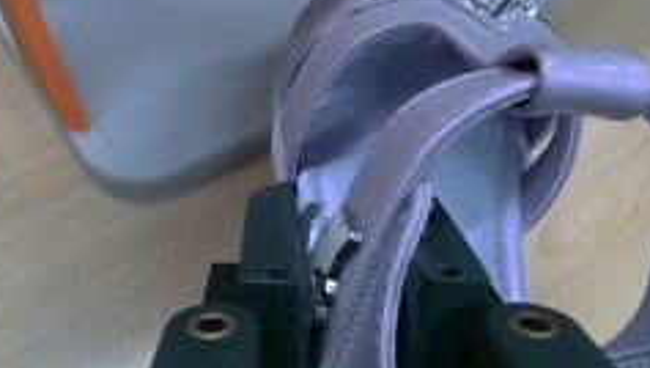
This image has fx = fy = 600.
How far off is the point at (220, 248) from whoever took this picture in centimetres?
18.9 cm

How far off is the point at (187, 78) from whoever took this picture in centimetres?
21.7 cm

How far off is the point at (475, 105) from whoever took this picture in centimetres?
8.3 cm

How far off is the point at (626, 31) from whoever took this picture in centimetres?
29.8 cm

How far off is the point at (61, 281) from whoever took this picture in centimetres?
17.3 cm

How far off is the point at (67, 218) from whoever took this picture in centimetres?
18.5 cm

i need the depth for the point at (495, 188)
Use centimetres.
12.9 cm

